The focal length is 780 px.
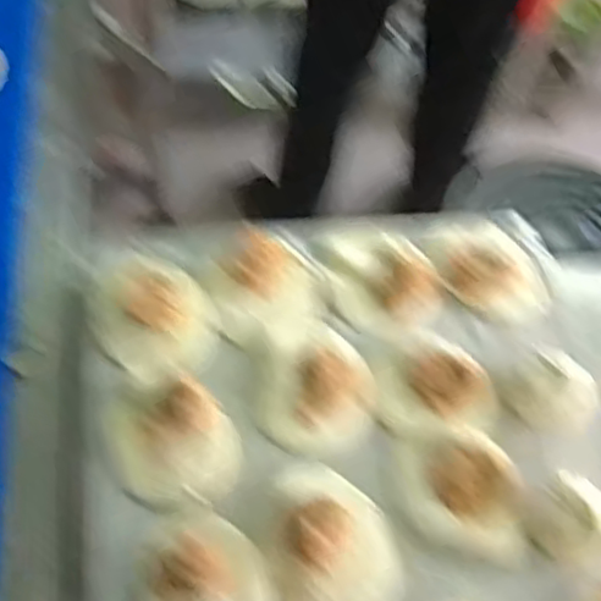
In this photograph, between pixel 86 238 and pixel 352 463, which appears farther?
pixel 86 238

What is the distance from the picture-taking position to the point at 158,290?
60.6 cm

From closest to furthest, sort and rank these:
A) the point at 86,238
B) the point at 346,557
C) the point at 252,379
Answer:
1. the point at 346,557
2. the point at 252,379
3. the point at 86,238

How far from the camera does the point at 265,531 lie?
0.552 m

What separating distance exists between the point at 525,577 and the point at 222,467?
218 millimetres

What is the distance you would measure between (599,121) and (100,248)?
170.3cm

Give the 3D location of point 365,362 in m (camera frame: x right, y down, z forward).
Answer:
(0.048, 0.048, 0.636)

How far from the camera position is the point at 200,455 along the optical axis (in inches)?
22.31

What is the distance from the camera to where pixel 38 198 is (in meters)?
0.711

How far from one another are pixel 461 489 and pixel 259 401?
0.155 metres

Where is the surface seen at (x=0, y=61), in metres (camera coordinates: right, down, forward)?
(-0.333, -0.265, 0.813)

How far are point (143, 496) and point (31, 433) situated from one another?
0.122 meters

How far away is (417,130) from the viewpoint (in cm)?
165.7

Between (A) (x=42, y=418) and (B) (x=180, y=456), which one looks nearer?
(B) (x=180, y=456)

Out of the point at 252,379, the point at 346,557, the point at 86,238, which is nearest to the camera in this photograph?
the point at 346,557

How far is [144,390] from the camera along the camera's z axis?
56.5 centimetres

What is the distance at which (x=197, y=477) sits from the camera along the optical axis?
0.559 m

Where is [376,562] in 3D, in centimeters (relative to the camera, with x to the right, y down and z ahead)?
(4.7, 17.5, 54.8)

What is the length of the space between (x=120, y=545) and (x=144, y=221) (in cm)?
125.0

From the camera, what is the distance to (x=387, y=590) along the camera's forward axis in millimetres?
541

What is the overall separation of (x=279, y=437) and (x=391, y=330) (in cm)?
13.5

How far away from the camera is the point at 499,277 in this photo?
0.690 m
